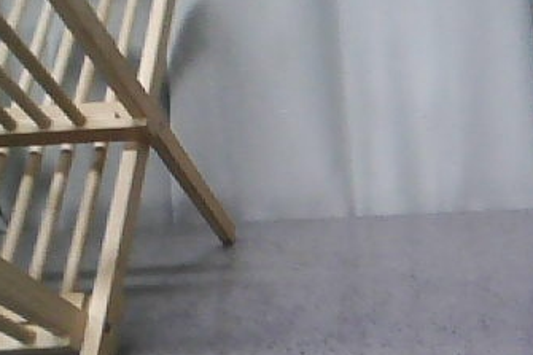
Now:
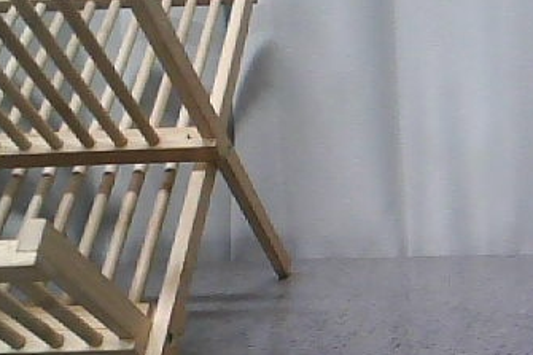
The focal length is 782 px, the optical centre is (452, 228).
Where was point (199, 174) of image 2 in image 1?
[131, 154]
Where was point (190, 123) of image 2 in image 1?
[117, 101]
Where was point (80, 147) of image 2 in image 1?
[1, 129]
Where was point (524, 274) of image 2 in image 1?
[473, 236]
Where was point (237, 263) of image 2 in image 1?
[180, 227]
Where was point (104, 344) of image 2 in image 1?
[37, 341]
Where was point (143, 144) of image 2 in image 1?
[69, 124]
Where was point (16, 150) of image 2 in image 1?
out of view
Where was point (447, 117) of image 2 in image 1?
[392, 74]
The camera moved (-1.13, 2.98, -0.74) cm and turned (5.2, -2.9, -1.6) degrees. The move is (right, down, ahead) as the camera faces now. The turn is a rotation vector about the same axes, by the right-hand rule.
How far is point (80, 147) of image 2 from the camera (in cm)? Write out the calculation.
Match in image 1: (1, 129)
Lens distortion: too large to triangulate
Estimated depth ≈ 54.3 cm
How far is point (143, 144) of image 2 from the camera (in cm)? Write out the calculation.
Match in image 1: (69, 124)
Lens distortion: small
Corrected for the turn = (69, 124) rotated by (-5.2, 2.9, 1.6) degrees = (122, 187)
Parallax in y = 187 − 144 = 43 px
Pixels from centre = 187 − 228 = -41 px
Depth = (focal length × move down − pixels from centre × move ahead) ÷ parallax = (782 × 2.98 − (-41) × (-0.74)) ÷ 43 = (2330.36 − 30.34) ÷ 43 = 2300.02 ÷ 43 = 53.5 cm
